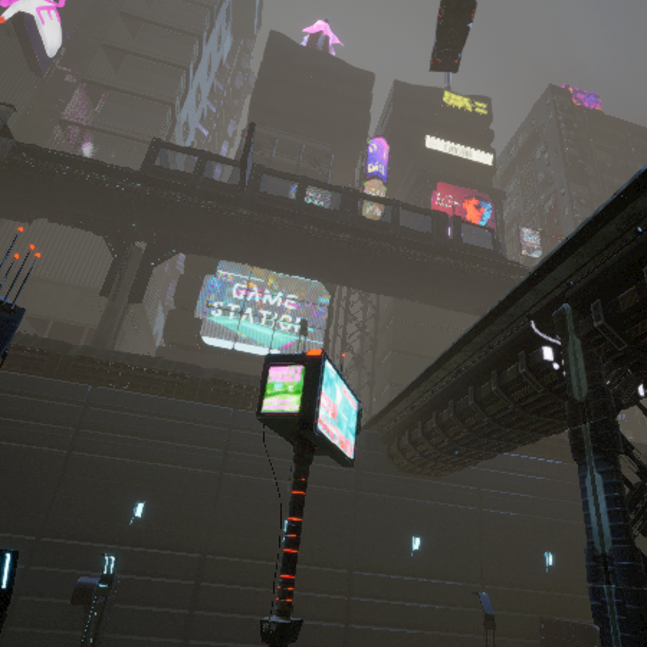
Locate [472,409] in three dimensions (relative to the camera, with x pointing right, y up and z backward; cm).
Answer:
(469, -269, -1410)

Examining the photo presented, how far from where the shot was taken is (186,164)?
74.9m

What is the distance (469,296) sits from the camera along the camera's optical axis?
30757mm

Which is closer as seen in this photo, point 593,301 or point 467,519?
point 593,301

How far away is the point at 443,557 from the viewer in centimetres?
1981

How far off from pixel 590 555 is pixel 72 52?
60.8 m

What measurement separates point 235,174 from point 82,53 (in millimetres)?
25482

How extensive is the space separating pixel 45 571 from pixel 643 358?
785 inches

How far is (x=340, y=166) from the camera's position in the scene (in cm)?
5209

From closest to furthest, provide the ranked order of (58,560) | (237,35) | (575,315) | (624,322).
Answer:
(624,322) < (575,315) < (58,560) < (237,35)

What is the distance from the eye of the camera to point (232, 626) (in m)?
17.1

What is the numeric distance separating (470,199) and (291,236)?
921 inches

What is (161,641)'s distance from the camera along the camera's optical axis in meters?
16.5

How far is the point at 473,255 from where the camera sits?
28.3 meters

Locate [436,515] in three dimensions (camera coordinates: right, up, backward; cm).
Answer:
(517, -873, -2037)

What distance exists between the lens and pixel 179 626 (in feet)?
55.0

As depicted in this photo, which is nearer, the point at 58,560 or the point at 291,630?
the point at 291,630

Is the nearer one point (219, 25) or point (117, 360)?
point (117, 360)

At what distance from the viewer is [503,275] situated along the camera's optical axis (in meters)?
28.9

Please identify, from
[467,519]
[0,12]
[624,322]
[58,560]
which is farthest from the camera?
[0,12]

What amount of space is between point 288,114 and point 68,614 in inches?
1697

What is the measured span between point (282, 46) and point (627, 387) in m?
51.7

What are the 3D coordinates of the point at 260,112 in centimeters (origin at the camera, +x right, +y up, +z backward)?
(-600, 2064, -4630)
